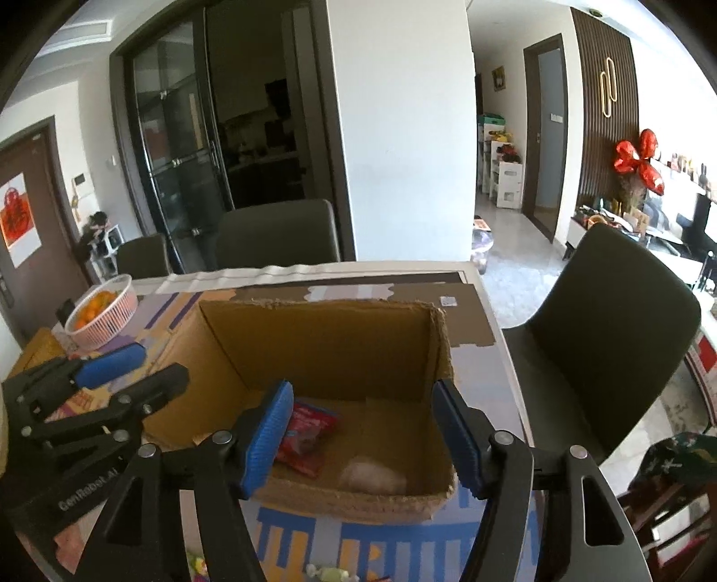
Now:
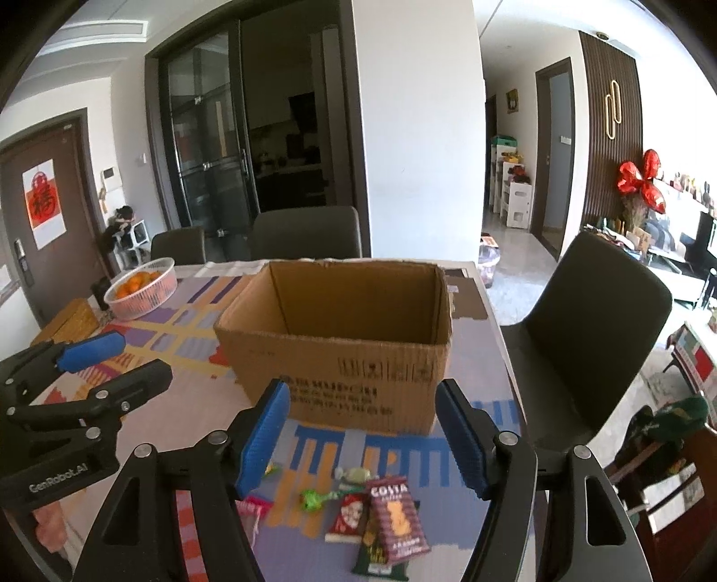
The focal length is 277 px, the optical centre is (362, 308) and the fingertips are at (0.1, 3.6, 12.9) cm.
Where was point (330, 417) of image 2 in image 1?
[297, 496]
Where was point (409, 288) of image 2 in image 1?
[394, 331]
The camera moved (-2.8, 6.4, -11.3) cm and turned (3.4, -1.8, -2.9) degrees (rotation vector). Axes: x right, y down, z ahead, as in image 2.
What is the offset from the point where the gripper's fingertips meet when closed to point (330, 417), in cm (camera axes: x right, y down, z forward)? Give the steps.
In image 1: (297, 496)
Lens distortion: too large to triangulate
Depth ~ 30.3 cm
Right of the camera ~ -3.7 cm
Down from the camera ~ 12.6 cm
From the fingertips = (right, down, depth) - fingertips = (-3.7, 12.6, 30.3) - (0.1, 3.6, 12.9) = (-3.8, 9.0, 17.4) cm
Would closing now pinch that exact spot? no
